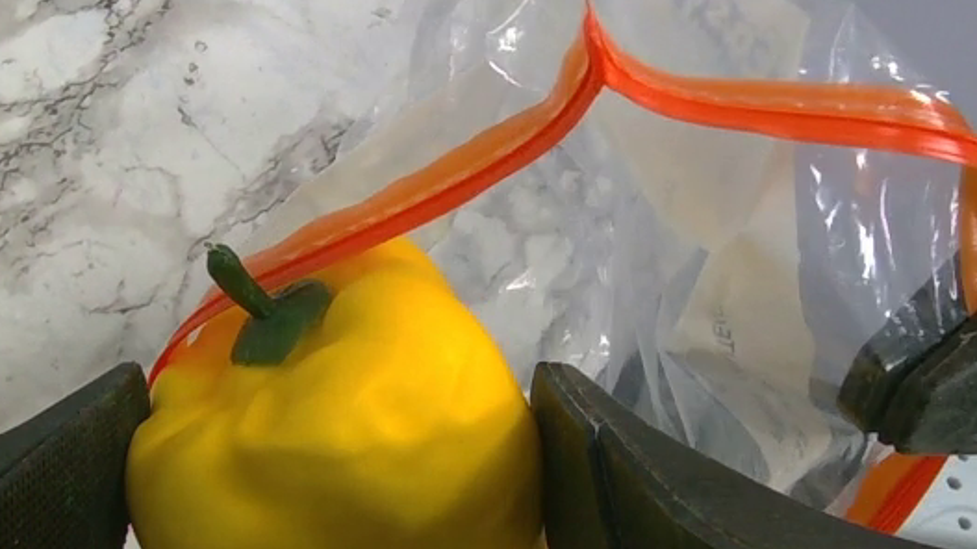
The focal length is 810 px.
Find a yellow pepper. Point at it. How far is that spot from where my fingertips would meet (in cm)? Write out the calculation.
Where the fingertips would meet: at (340, 381), depth ≈ 14.9 cm
Yellow pepper: at (336, 460), depth ≈ 11.1 cm
Forward = object depth - fingertip depth = 11.1 - 14.9 = -3.8 cm
Right of the fingertips ≈ 0.1 cm
Down from the fingertips ≈ 0.6 cm
Total distance = √(forward² + right² + down²) = √((-3.8)² + 0.1² + 0.6²) = 3.8 cm
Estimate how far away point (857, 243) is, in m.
0.129
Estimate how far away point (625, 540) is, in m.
0.094
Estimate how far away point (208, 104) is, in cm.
35.4
